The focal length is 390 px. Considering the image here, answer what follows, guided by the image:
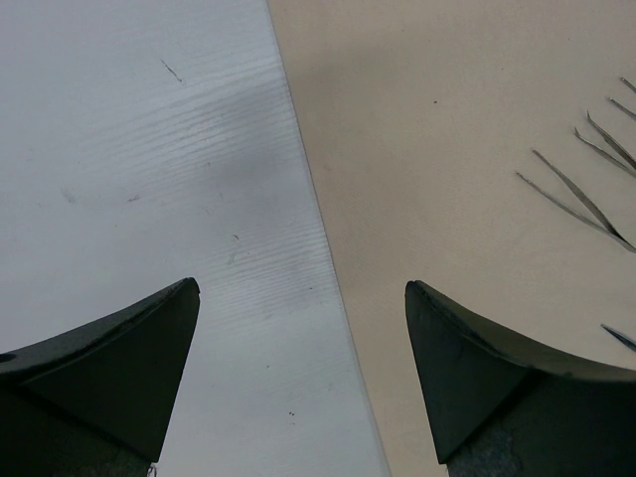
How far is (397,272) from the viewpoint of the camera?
0.307 m

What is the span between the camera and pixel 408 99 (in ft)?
0.888

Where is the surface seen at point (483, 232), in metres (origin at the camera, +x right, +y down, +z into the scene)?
(0.132, -0.009, 0.306)

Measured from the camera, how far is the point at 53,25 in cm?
23.1

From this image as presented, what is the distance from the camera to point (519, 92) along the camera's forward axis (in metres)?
0.280

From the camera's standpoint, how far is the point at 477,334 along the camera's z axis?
9.1 centimetres

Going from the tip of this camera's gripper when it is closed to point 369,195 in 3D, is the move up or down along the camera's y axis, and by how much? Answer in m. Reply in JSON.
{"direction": "up", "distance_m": 0.052}

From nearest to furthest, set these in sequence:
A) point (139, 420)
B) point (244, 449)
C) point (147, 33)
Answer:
1. point (139, 420)
2. point (147, 33)
3. point (244, 449)

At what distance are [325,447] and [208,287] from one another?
183 mm

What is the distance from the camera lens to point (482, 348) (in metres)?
0.083

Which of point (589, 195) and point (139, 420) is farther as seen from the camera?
point (589, 195)

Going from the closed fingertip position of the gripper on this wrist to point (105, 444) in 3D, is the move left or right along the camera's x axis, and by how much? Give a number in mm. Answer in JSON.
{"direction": "left", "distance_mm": 41}

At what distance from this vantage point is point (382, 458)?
358mm

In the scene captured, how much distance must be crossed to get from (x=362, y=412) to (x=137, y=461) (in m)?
0.273

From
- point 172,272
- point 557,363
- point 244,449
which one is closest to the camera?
point 557,363

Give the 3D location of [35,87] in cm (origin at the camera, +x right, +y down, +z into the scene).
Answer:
(-17.4, -9.6, 23.9)

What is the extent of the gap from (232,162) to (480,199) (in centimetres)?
18.7

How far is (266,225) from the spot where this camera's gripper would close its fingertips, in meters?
0.140

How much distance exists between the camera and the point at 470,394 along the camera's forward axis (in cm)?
8.8

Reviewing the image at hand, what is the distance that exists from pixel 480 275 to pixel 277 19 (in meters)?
0.242

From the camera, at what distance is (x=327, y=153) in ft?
0.897

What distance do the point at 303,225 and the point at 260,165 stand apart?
52 millimetres

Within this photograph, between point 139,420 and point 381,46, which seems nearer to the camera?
point 139,420

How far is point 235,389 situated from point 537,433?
289 millimetres

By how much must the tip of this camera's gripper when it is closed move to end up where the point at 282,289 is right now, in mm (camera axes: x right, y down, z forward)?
(-20, 18, 149)

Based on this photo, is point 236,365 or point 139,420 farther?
point 236,365

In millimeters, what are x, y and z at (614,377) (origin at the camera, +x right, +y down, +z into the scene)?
(47, 21, 61)
